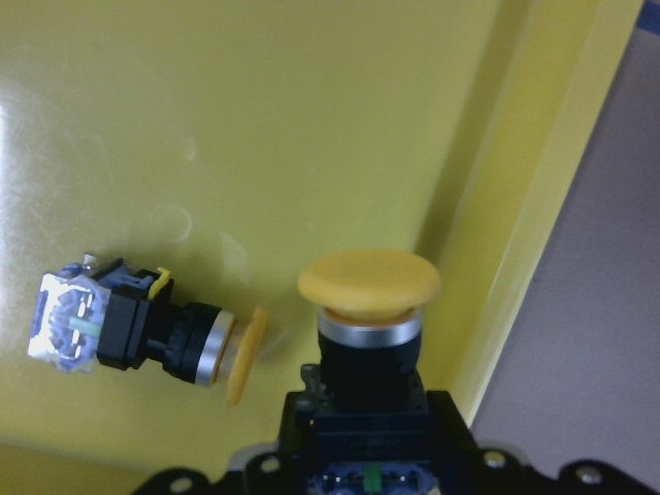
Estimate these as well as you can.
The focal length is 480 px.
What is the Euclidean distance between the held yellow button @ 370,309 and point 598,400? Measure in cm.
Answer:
Approx. 15.1cm
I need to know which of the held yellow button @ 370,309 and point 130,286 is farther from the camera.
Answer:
Point 130,286
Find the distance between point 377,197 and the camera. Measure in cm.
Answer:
Approx. 18.9cm
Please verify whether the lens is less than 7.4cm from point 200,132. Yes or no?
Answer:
No
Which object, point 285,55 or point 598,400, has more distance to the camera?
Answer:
Point 598,400
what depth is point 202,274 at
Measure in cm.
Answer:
Approx. 19.4cm
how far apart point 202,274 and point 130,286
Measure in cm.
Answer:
Approx. 3.0cm
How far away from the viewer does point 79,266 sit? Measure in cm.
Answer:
Approx. 17.7cm
